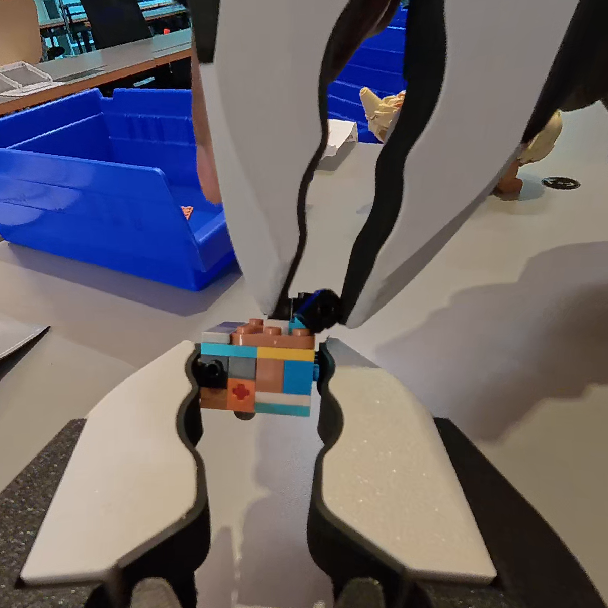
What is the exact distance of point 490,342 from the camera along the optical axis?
28.6cm

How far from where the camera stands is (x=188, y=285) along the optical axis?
33.8cm

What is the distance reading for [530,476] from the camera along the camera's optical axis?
0.665 ft

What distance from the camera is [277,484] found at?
0.196m

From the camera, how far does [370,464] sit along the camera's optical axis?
0.256 feet

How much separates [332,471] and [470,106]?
0.259 feet

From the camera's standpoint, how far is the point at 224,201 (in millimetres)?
98

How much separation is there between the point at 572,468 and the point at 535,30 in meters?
0.197

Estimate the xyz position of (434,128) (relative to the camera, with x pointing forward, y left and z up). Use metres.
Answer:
(0.095, -0.026, 0.034)

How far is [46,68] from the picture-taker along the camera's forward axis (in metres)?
2.096

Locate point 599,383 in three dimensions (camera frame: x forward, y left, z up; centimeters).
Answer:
(25.4, -17.1, -5.0)

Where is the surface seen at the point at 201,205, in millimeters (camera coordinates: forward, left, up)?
(483, 123, 108)

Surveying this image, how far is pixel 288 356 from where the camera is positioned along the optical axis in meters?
0.112

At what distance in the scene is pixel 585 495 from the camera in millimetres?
195
